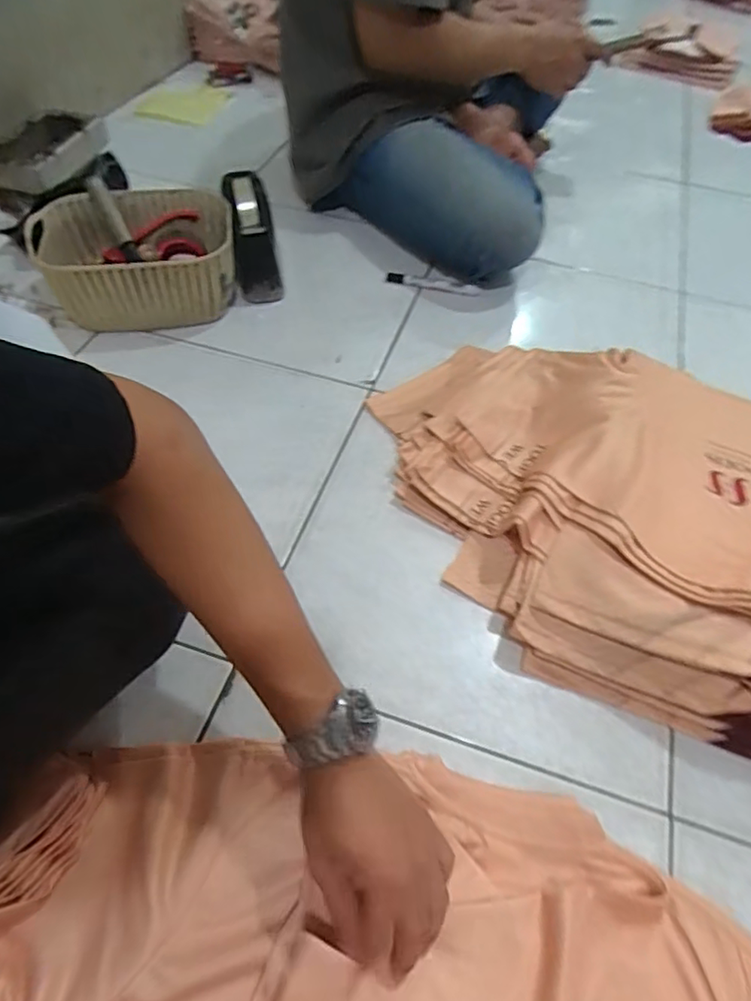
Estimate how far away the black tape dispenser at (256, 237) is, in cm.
89.3
